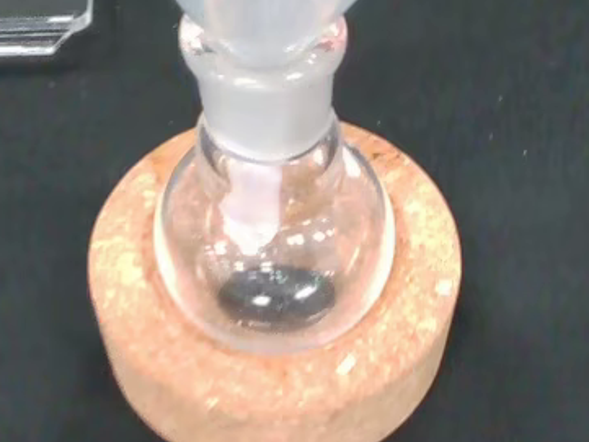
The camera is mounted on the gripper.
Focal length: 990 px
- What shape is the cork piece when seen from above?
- A round ring.
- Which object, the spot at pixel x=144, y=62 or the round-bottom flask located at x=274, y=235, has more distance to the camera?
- the spot at pixel x=144, y=62
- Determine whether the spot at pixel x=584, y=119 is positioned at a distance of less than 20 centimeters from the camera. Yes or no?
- no
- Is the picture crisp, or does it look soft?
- It looks somewhat soft and grainy, with fine details smeared.
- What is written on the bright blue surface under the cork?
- The surface is black, with no visible writing.
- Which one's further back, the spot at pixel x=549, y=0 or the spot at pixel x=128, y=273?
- the spot at pixel x=549, y=0
